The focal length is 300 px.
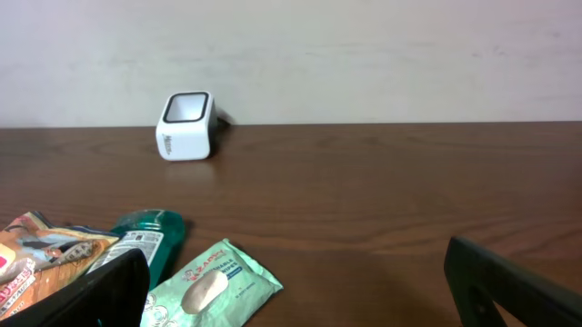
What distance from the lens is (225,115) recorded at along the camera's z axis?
2.028 feet

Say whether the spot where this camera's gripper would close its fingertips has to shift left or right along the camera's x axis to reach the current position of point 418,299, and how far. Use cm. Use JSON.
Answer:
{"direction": "right", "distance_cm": 11.6}

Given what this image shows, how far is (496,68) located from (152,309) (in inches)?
24.20

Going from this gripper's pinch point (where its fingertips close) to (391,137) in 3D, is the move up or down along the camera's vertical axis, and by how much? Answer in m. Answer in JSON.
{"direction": "up", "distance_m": 0.079}

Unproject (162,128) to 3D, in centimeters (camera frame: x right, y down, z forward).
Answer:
(-20.4, -5.5, 47.5)

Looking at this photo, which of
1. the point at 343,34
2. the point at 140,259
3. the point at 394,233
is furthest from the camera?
the point at 343,34

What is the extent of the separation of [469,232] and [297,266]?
0.195 metres

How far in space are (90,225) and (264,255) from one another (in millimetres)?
233

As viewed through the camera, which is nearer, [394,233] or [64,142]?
[394,233]

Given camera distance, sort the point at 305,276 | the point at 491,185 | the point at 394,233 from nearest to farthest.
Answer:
the point at 305,276 → the point at 394,233 → the point at 491,185

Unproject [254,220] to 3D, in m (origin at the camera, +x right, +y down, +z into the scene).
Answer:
(-0.042, 0.072, 0.364)

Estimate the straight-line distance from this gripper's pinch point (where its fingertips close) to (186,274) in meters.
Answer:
0.199

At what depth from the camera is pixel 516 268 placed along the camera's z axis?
0.071 m

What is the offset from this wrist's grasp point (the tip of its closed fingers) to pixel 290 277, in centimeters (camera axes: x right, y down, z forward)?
(0.2, 7.8, 19.4)

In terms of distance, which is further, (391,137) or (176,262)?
(391,137)

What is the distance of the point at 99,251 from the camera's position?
278 mm

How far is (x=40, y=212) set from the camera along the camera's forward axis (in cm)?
40.0

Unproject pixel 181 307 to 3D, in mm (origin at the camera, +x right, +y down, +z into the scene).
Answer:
(-85, 116, 234)

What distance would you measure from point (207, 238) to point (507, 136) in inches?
20.39

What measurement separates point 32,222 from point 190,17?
1.328 ft

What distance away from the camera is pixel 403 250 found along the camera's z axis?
1.014ft

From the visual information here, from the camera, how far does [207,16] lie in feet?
1.724

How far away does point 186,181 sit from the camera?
1.462 feet

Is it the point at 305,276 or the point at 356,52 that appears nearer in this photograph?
the point at 305,276

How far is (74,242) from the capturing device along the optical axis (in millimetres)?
277

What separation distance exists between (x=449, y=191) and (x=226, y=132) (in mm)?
404

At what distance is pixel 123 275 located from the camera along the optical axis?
8.2 cm
